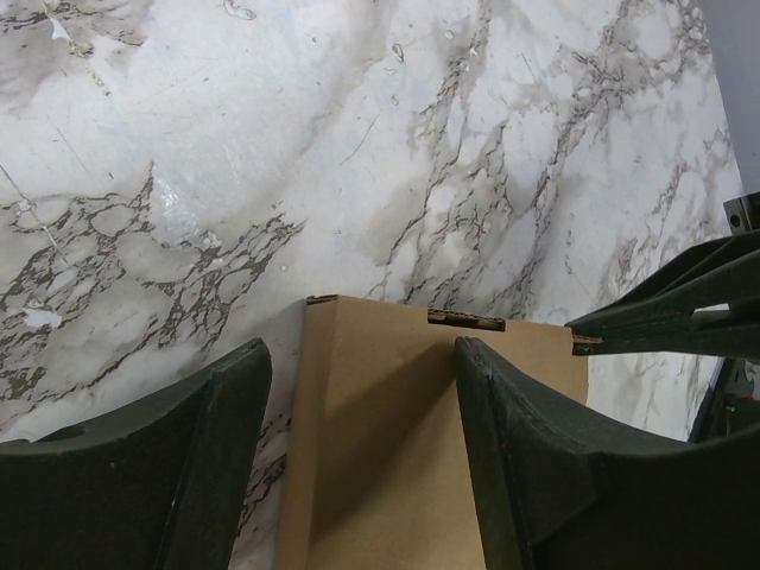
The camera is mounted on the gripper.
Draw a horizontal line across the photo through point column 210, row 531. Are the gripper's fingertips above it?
yes
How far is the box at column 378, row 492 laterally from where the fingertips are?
5 mm right
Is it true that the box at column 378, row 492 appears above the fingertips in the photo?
no
